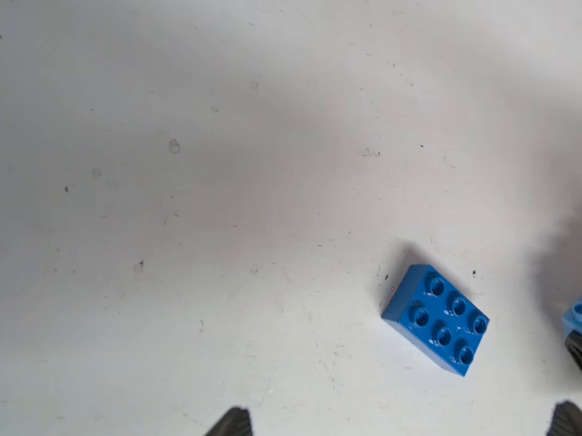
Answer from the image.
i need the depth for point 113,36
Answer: approx. 0.186 m
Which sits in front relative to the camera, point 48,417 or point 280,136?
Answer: point 48,417
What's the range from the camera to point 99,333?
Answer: approx. 0.176 m
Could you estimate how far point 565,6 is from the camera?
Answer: approx. 0.261 m
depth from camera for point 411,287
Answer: approx. 0.193 m
